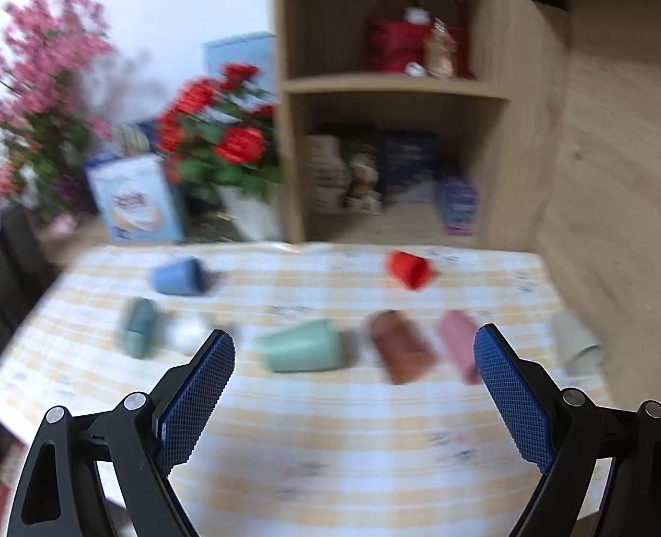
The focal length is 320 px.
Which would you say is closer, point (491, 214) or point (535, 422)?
point (535, 422)

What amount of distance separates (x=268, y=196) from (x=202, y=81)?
265 millimetres

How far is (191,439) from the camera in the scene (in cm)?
8.2

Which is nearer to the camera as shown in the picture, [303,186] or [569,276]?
[569,276]

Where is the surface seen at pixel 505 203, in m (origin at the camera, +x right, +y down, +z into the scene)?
(0.366, -0.133, 0.598)

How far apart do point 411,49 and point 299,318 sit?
621 mm

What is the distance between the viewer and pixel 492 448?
331 millimetres

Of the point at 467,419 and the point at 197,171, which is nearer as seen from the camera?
the point at 467,419

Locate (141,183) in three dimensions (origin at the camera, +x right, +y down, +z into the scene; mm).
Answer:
(-510, -217, 738)

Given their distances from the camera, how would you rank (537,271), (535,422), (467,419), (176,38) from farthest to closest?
1. (176,38)
2. (537,271)
3. (467,419)
4. (535,422)

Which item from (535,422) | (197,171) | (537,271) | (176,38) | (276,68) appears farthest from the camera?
(176,38)

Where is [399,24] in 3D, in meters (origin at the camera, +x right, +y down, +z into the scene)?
(0.150, -0.549, 0.566)

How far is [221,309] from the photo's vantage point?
0.578 meters

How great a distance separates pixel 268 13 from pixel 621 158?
36.11 inches

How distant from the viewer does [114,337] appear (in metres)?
0.520

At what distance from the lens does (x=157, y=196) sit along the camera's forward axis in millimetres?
760

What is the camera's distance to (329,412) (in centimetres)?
40.6

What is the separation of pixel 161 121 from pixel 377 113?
580 mm

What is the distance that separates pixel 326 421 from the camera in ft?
1.296

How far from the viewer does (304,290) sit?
0.611 meters

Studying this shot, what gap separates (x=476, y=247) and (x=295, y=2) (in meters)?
0.697

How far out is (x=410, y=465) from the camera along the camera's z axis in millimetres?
335

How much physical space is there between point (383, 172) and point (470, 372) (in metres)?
0.610
